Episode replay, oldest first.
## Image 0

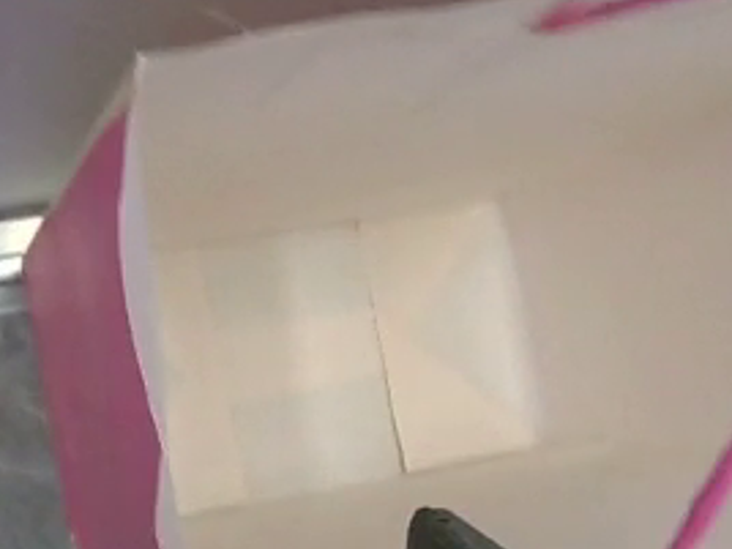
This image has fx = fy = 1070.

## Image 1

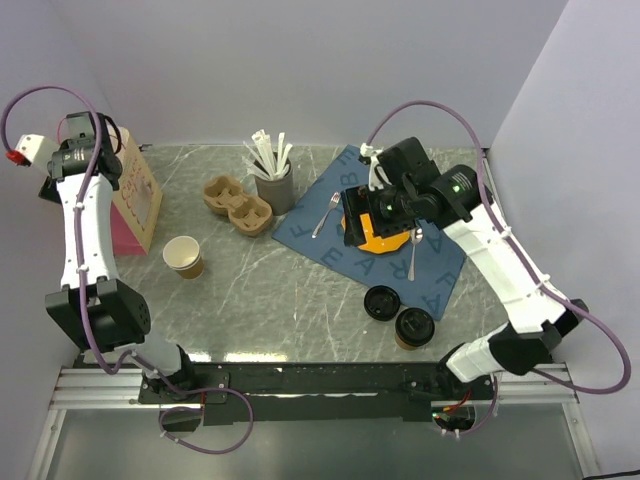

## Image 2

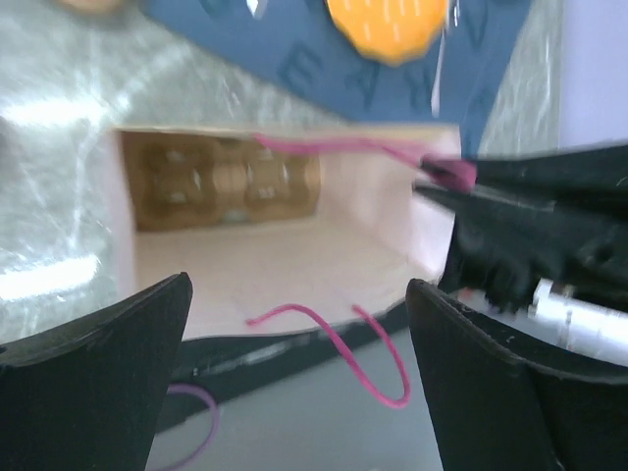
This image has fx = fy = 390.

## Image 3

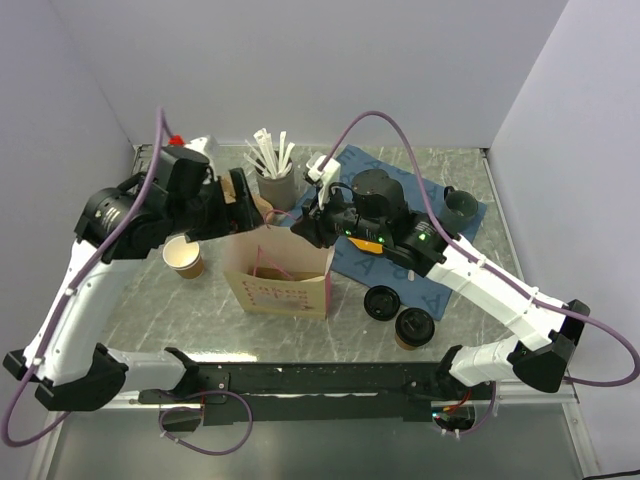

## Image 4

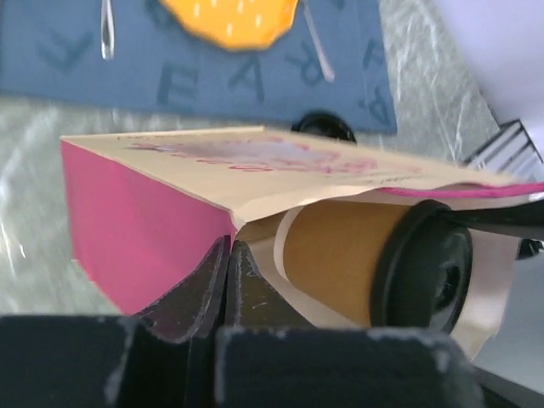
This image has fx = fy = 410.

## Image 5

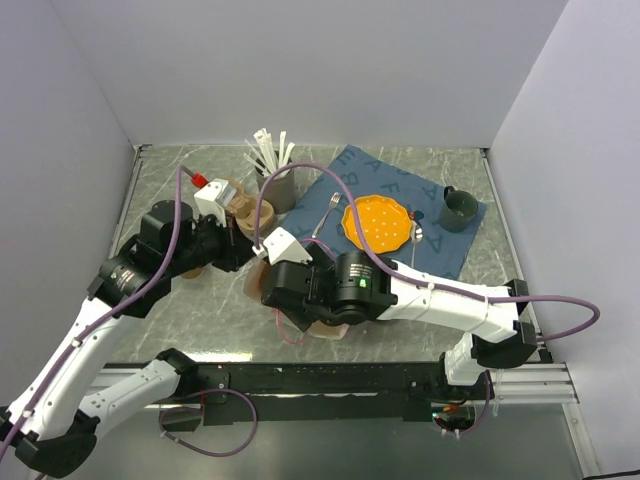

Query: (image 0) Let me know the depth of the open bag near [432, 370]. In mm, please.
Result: approx. 463 millimetres
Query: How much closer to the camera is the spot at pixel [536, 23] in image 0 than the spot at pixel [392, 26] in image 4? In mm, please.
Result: 454 millimetres
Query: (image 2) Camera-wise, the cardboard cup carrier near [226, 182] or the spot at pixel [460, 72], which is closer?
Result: the cardboard cup carrier near [226, 182]
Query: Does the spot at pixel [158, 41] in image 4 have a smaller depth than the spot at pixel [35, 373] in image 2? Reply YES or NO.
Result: NO
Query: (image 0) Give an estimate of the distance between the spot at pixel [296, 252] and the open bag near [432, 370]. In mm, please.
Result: approx. 77 millimetres
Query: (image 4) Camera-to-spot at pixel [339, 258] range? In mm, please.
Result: approx. 235 millimetres
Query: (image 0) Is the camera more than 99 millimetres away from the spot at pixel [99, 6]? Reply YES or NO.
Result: YES
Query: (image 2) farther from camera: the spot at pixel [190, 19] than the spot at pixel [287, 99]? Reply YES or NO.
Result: NO
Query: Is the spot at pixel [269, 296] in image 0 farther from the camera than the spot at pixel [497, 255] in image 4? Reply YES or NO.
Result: YES
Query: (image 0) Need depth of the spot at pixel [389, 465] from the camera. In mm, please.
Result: approx. 450 millimetres
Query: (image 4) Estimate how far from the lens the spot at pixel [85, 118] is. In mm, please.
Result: approx. 408 millimetres
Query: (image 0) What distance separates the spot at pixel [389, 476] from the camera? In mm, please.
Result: approx. 448 millimetres
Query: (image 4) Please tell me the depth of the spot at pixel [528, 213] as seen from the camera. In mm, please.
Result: approx. 185 millimetres
